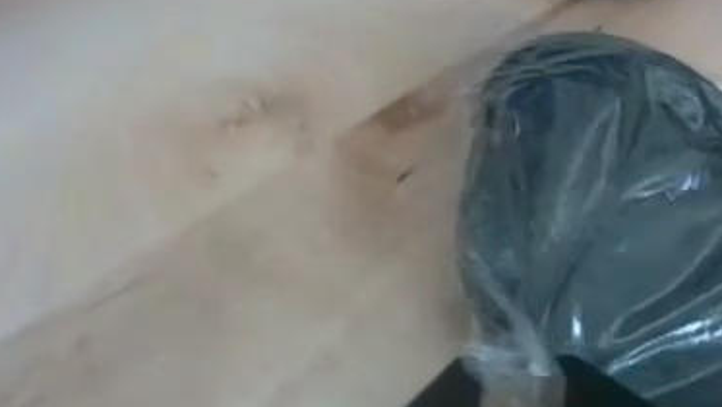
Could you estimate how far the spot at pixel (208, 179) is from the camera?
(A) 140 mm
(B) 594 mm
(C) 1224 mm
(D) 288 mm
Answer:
(A) 140 mm
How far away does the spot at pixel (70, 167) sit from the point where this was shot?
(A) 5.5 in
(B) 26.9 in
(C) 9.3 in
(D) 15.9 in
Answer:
(A) 5.5 in
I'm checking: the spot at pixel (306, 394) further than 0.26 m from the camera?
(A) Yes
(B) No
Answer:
(B) No
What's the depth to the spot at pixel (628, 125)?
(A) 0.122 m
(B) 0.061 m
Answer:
(A) 0.122 m
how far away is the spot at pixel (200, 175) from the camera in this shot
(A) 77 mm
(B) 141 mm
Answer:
(B) 141 mm
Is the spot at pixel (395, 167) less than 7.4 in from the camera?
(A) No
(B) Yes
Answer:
(B) Yes
